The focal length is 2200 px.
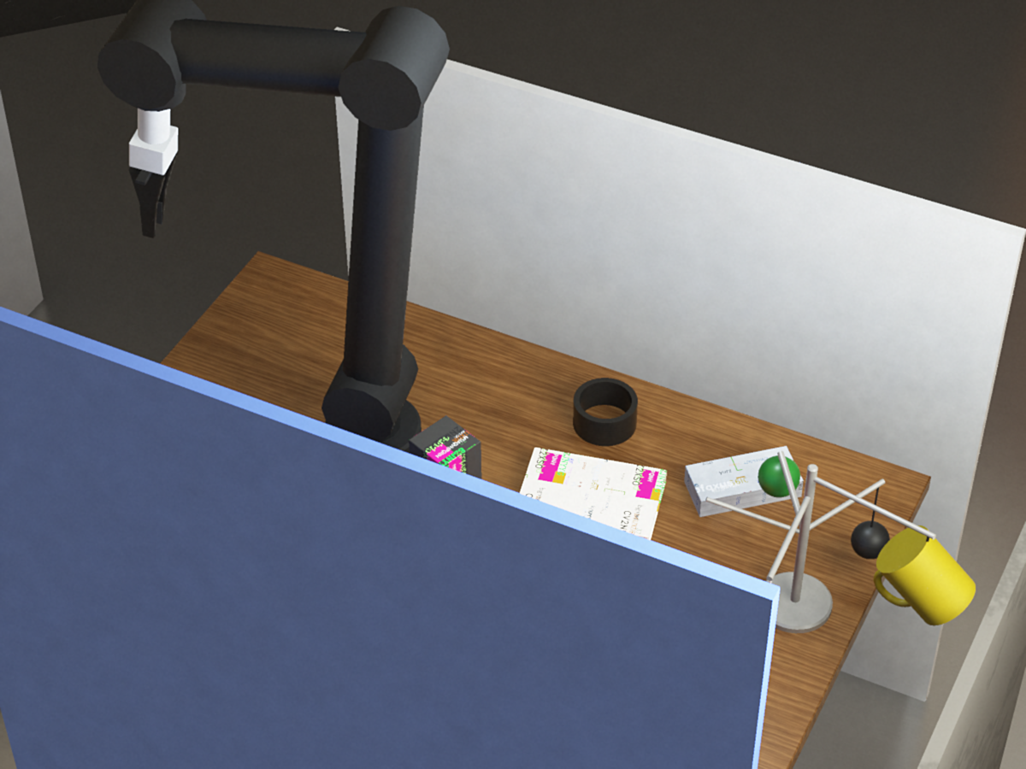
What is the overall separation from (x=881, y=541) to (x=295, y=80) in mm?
984

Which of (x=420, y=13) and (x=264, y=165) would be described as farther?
(x=264, y=165)

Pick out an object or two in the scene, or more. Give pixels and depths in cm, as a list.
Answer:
- mug [923, 578]: 270.2 cm

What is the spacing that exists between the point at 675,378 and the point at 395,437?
0.683m

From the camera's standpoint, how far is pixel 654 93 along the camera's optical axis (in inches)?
204.17

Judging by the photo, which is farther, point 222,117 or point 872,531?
point 222,117

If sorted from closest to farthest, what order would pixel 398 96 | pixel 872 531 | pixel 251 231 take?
1. pixel 398 96
2. pixel 872 531
3. pixel 251 231

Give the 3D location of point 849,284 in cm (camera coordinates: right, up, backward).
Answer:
(51.2, 15.3, -335.7)

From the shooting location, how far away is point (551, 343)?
3.747 m

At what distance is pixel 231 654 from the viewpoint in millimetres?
2827

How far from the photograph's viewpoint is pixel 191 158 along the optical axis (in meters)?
5.017

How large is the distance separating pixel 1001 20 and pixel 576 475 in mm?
2730

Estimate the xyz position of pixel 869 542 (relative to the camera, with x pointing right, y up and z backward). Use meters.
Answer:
(0.476, -0.210, -2.940)

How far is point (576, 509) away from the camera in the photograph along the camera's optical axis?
10.055ft

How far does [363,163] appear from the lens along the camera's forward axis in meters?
2.786

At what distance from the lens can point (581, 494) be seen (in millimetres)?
3085

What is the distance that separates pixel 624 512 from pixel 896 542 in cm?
44.8

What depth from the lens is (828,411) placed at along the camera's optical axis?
355.3 centimetres
